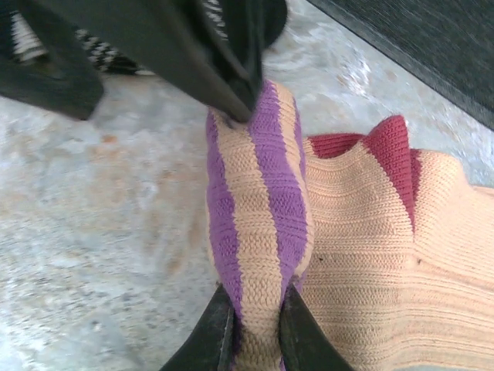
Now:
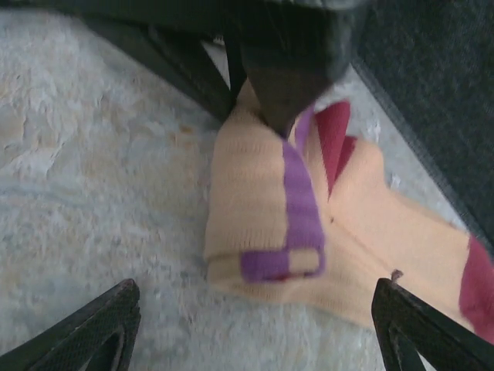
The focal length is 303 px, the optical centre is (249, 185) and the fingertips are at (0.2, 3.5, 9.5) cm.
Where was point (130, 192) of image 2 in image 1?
[51, 221]
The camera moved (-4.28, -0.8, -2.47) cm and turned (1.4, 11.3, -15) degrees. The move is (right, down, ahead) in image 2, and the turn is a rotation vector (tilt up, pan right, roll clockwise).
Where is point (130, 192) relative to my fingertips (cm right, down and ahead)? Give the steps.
Same point in image 1: (51, 221)
Lens distortion: small
Corrected for the turn = (51, 221) rotated by (-1.4, -11.3, 15) degrees = (-52, 165)
Disparity in x = -52 − 130 = -182 px
Pixels from centre = -52 − 249 = -301 px
Depth = (focal length × move right − pixels from centre × move ahead) / disparity = (303 × (-4.28) − (-301) × (-2.47)) / (-182) = (-1296.84 − 743.47) / (-182) = -2040.31 / (-182) = 11.2 cm
Right of the camera = (x − centre x) × depth / focal length = (130 − 249) × 11.2 / 303 = -4.4 cm
Down from the camera = (y − centre y) × depth / focal length = (192 − 185) × 11.2 / 303 = 0.3 cm
From the fingertips = (right, down, depth) − fingertips = (-4.4, 0.3, 11.2) − (0.2, 3.5, 9.5) = (-4.6, -3.2, 1.7) cm
Is that point where the fingertips would close? no
